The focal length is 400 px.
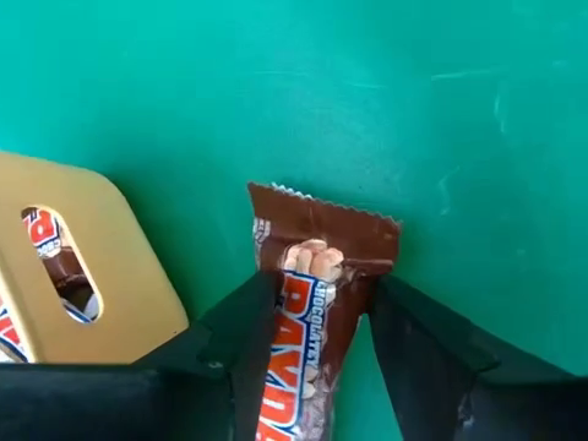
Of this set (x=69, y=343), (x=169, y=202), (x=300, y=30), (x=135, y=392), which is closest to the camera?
(x=135, y=392)

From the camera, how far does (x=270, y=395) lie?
0.100 m

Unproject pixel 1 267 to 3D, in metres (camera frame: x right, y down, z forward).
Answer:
(-0.062, 0.010, 0.081)

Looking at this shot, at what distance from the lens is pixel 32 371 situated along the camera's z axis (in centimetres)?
3.5

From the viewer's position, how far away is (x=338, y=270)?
9.6cm

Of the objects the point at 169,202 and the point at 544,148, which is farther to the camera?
the point at 169,202

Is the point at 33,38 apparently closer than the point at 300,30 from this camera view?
No

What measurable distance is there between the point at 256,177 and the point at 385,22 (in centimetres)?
5.3

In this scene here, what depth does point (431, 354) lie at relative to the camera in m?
0.071

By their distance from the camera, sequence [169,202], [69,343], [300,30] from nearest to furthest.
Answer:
[69,343] < [300,30] < [169,202]

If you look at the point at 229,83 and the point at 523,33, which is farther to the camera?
the point at 229,83

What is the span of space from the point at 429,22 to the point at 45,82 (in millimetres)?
140

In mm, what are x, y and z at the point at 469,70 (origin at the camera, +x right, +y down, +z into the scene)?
(41, -35, 95)

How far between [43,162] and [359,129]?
0.304ft

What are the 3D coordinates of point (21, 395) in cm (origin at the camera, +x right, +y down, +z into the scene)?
(-2.5, 1.6, 3.5)

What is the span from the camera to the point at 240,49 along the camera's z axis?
0.385 ft

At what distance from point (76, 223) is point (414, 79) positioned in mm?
97

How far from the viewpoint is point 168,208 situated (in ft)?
0.434

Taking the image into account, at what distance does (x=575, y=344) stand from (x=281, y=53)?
0.339ft

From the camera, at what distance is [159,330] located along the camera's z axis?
0.375ft

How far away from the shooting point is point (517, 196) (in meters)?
0.093

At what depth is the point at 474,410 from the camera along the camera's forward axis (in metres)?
0.058

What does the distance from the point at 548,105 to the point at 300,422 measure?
0.095m
